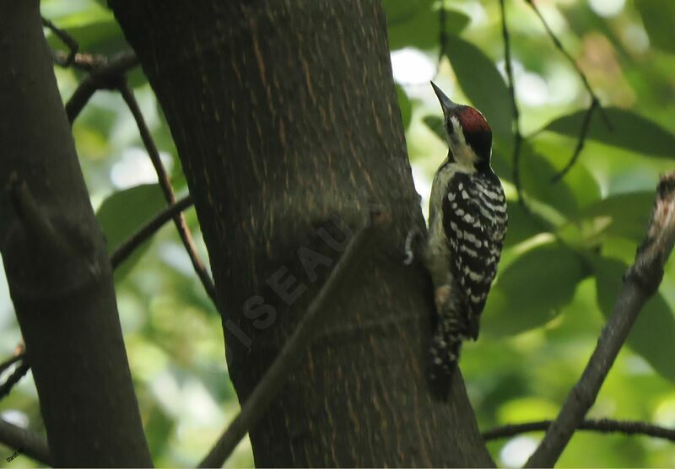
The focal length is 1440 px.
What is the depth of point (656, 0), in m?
0.68
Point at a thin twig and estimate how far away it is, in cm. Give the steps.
Pixel: (167, 188)
Edges: (123, 82), (214, 301)
Apparent size = sqrt((214 - 123)^2 + (301 - 82)^2) = 237 px
Real size: about 10.9 cm
Distance = focal length * real size / apparent size = 1440 * 10.9 / 237 = 66.2 cm
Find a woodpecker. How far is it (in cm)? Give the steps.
Pixel: (463, 231)
Edges: (445, 378), (471, 107)
Apparent size = sqrt((471 - 445)^2 + (378 - 107)^2) = 272 px
Real size: about 14.9 cm
Distance = focal length * real size / apparent size = 1440 * 14.9 / 272 = 78.9 cm
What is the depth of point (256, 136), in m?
0.57
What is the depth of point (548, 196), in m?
0.71
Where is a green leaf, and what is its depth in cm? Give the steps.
Pixel: (482, 84)
Edges: (452, 35), (511, 138)
Apparent size = sqrt((511 - 452)^2 + (138 - 35)^2) = 119 px
Real size: about 5.7 cm
Distance = focal length * real size / apparent size = 1440 * 5.7 / 119 = 69.0 cm
